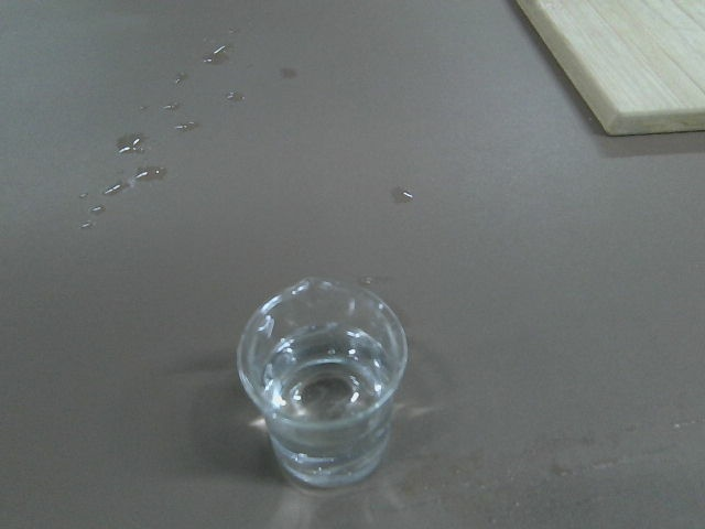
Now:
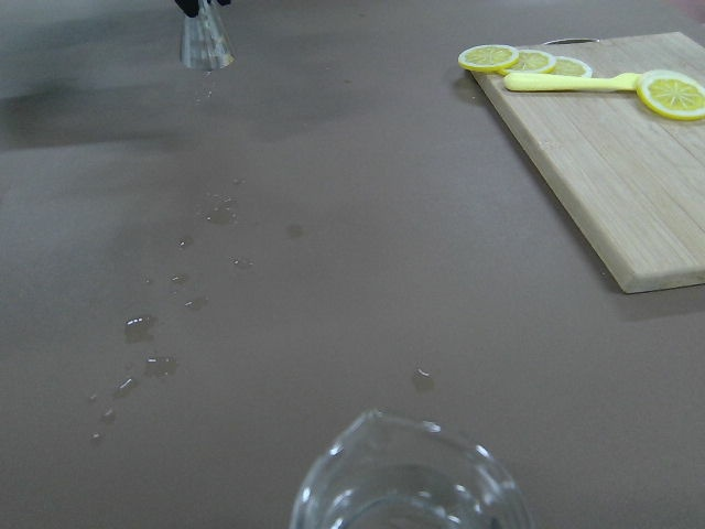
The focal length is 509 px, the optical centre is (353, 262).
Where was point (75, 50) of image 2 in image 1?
out of view
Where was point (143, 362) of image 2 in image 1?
[133, 170]
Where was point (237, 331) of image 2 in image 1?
[225, 150]
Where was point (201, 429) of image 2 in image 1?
[186, 222]
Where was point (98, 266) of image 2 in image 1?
[93, 93]
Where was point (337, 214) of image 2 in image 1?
[331, 61]
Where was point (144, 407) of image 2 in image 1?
[133, 204]
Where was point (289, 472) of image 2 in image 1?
[267, 257]
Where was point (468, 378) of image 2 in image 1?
[445, 195]
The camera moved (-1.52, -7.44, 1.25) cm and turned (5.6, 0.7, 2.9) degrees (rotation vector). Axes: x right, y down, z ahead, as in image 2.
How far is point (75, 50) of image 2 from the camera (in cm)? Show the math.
Same point in image 1: out of view, so can't triangulate
Depth ≈ 60.4 cm
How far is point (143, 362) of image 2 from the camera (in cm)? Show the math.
Same point in image 1: (133, 170)
Lens distortion: small
Without the rotation = (133, 170) rotated by (-5.6, -0.7, -2.9) degrees = (125, 232)
Disparity in y = 232 - 362 = -130 px
Pixels from centre = 232 - 262 = -30 px
Depth = (focal length · move down - pixels from centre · move ahead) / disparity = (509 · (-7.44) - (-30) · 1.25) / (-130) = (-3786.96 - (-37.5)) / (-130) = -3749.46 / (-130) = 28.8 cm
